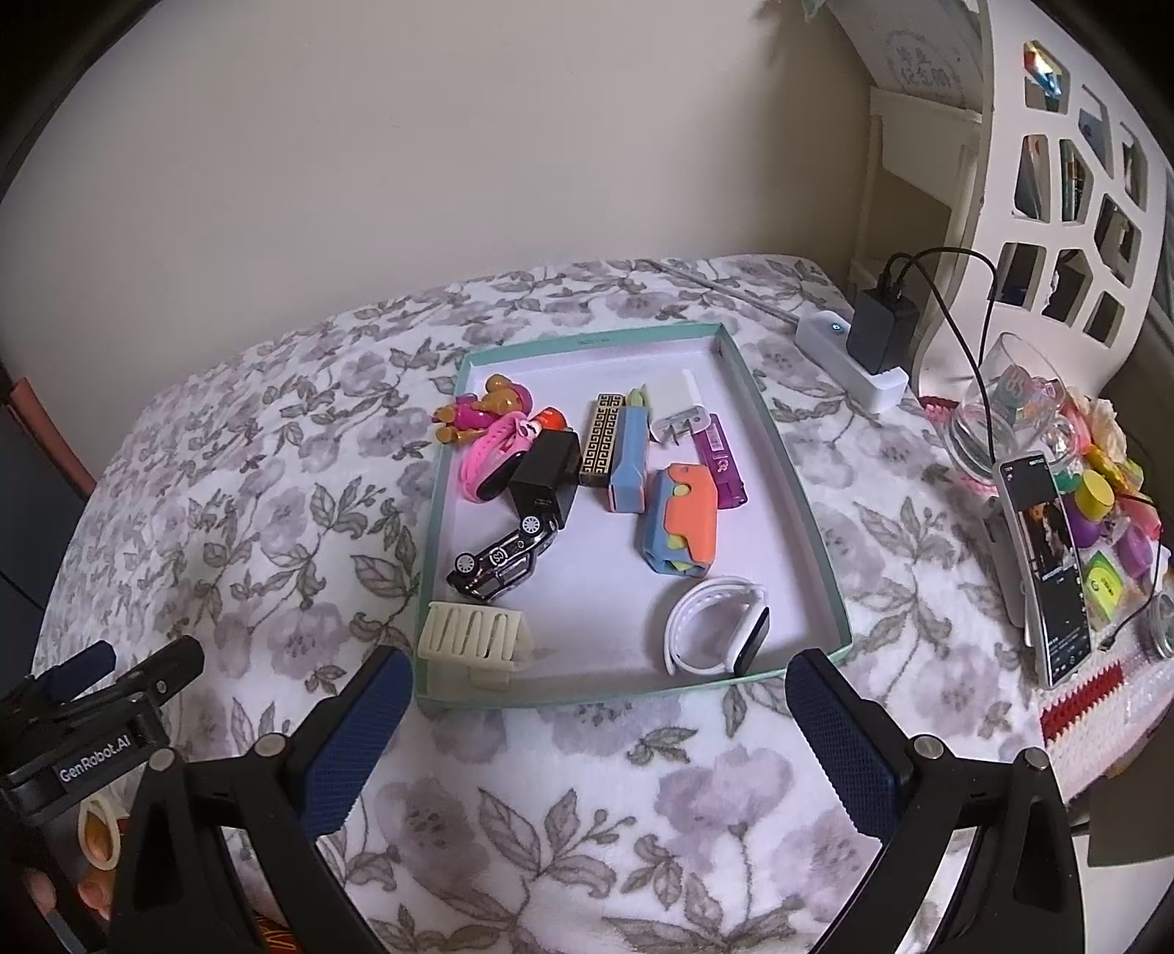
Would a gripper moving from the toy car @ x=483, y=574 to the watch @ x=752, y=627 need to go rightward in the frame? Answer in JSON.
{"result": "yes"}

After trading the spots of the orange-and-blue toy @ x=679, y=544 and the toy car @ x=483, y=574, which way would the orange-and-blue toy @ x=679, y=544 have moved in the picture, right or left? Answer in JSON.
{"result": "left"}

